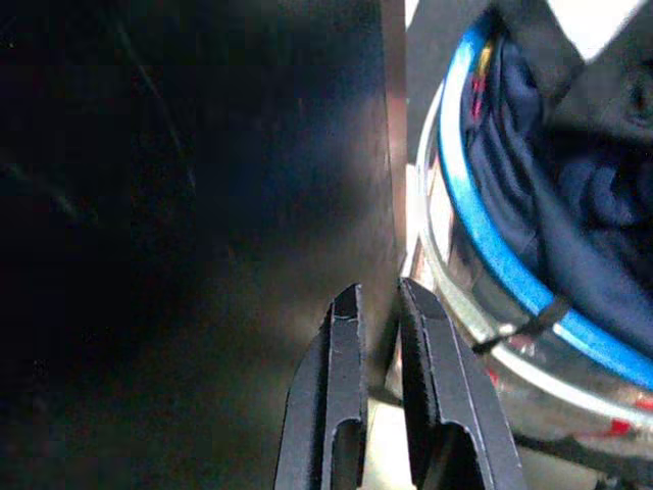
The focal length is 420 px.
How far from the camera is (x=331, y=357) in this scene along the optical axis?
8.1cm

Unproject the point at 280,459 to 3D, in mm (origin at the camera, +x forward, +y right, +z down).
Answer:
(64, -8, 33)

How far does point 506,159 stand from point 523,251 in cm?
5.0

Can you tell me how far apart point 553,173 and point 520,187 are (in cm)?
1.9

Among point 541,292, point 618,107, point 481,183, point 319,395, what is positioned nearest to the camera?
point 319,395

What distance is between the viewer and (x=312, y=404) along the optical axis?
7.3 cm

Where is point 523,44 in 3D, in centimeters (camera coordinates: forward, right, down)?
(21.2, 9.9, -10.4)

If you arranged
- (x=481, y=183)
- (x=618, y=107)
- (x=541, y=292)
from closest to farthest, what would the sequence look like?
(x=618, y=107)
(x=541, y=292)
(x=481, y=183)

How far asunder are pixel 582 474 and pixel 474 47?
2.178 feet

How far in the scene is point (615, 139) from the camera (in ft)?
0.562

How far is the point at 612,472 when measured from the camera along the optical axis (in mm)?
610

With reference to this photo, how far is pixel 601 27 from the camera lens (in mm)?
199

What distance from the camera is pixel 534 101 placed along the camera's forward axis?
0.681 ft

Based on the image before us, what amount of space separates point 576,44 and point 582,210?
0.078 metres

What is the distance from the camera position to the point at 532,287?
0.197 metres

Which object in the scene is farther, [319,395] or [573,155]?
[573,155]

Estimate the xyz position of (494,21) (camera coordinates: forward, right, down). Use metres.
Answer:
(0.242, 0.096, -0.133)

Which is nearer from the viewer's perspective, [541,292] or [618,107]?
[618,107]

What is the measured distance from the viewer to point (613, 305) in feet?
0.592

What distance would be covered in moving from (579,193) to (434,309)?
143mm

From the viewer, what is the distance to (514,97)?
0.216m

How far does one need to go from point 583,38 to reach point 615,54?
34 millimetres

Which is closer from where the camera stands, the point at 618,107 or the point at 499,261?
the point at 618,107
